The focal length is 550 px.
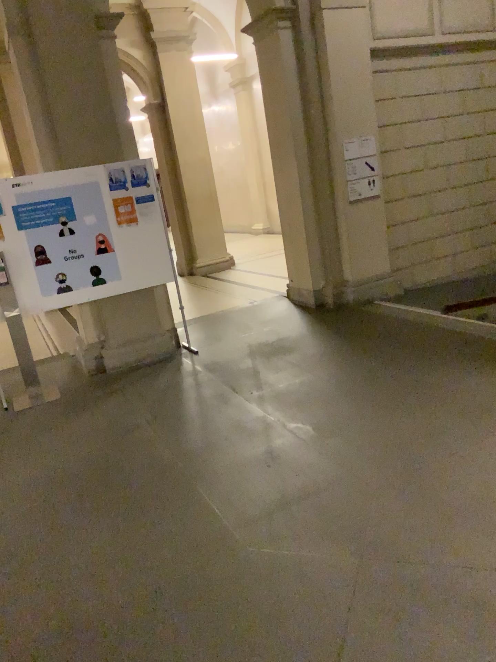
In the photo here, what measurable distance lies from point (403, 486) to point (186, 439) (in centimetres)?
150

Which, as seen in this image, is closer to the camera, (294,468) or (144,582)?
(144,582)

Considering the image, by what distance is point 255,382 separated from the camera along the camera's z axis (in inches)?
175

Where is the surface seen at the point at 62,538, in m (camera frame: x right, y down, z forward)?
(-0.94, 1.09, 2.79)

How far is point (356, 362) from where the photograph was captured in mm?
4484

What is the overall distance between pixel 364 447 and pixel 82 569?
5.33 feet

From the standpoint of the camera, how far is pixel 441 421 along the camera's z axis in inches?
130

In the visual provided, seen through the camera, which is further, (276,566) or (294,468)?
(294,468)

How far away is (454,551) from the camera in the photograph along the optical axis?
2.23 metres

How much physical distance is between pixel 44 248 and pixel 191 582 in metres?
3.56

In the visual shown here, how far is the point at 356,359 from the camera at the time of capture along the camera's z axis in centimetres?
454

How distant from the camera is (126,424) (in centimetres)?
407

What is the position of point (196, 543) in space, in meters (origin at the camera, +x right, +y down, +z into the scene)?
(-0.24, 1.02, 2.56)

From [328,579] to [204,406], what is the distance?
6.93 ft

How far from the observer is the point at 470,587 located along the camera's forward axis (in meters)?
2.04

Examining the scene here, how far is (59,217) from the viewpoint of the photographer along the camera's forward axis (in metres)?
4.97

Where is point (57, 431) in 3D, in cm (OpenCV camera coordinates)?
(-144, 82, 415)

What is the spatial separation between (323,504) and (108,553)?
1.05 meters

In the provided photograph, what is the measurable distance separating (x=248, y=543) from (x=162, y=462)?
1.05 metres

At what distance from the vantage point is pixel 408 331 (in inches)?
196
